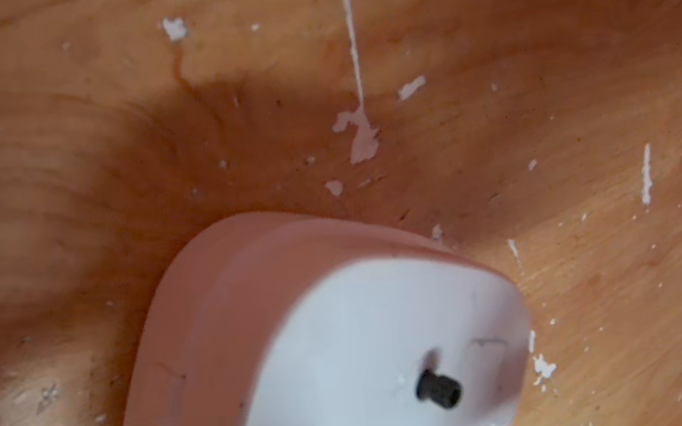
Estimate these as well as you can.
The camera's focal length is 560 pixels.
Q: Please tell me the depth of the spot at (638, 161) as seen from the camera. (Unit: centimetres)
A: 26.6 cm
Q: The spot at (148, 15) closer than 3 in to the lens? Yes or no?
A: no
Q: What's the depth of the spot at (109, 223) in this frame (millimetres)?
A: 103 mm
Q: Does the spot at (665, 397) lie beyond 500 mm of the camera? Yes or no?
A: no
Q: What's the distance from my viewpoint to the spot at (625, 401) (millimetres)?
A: 314 mm
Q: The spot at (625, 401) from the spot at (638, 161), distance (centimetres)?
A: 12.1 cm
